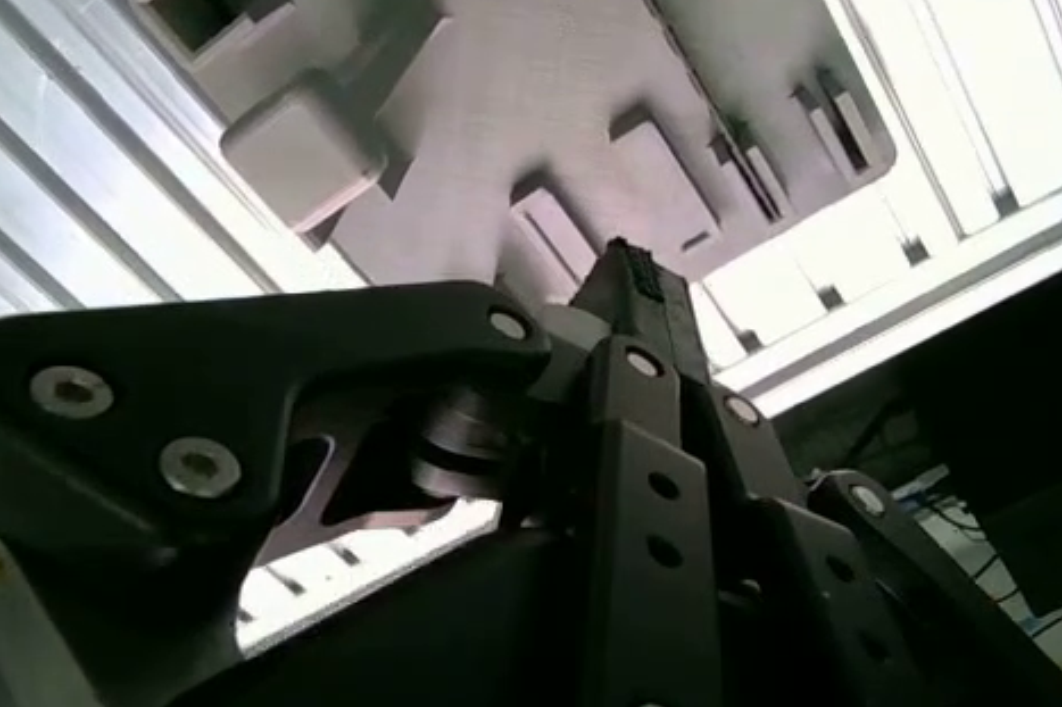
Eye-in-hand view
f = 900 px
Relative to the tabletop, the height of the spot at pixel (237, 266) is 0.0 cm.
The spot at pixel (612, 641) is 29.7 cm above the tabletop.
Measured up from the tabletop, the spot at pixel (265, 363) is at 27.1 cm.
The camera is 34.5 cm above the tabletop.
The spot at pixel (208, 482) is 28.9 cm above the tabletop.
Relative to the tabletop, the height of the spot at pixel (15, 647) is 29.6 cm.
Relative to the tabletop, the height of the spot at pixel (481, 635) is 29.5 cm.
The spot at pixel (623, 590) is 29.1 cm above the tabletop.
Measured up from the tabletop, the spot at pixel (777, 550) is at 27.6 cm.
